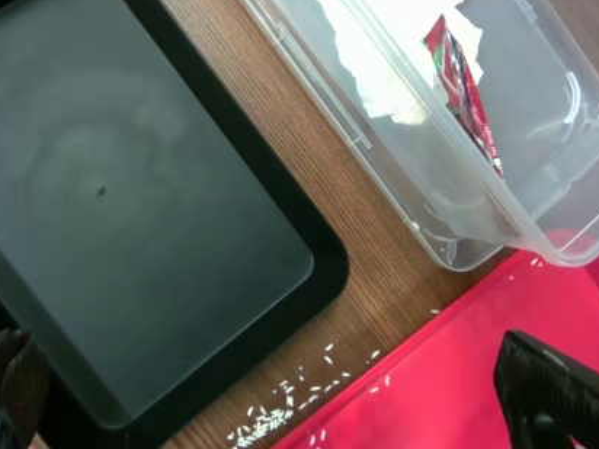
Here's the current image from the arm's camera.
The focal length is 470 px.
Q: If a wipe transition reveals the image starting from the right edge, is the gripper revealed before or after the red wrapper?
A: After.
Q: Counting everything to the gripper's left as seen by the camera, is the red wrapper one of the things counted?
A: No.
